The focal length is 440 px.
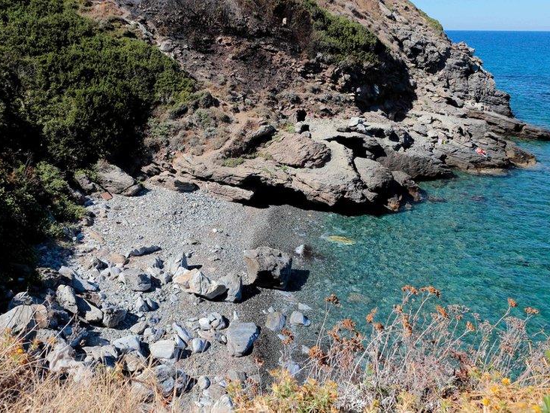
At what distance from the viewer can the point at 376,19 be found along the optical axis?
3962cm

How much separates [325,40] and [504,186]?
15739 mm

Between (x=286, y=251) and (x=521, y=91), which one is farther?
(x=521, y=91)

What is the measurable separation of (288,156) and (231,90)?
24.6 ft

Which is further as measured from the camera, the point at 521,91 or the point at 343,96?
the point at 521,91

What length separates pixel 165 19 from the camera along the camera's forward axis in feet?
95.2

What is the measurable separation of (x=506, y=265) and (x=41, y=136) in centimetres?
2097

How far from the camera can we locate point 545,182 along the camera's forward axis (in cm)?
2711

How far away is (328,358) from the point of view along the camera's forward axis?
7729 millimetres

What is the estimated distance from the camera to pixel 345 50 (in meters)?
32.0

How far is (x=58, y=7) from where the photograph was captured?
2619 cm

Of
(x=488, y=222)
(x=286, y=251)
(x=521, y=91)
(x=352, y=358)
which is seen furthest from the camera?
(x=521, y=91)

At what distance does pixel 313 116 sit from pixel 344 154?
295 inches

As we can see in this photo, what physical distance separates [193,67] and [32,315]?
69.0 ft

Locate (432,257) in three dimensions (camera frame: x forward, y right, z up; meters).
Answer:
(17.90, 6.37, -2.07)

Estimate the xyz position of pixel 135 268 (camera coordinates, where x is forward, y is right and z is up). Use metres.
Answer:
(14.61, -4.72, -2.08)

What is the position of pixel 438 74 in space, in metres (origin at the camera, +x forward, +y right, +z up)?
(39.80, 14.70, 11.92)

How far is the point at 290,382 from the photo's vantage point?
216 inches

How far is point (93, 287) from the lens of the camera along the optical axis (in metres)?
13.5

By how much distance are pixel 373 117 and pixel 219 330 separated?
2261cm

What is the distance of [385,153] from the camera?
26567 mm

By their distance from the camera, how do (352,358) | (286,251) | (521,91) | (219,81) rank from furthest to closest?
(521,91) → (219,81) → (286,251) → (352,358)

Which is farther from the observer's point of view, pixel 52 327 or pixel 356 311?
pixel 356 311
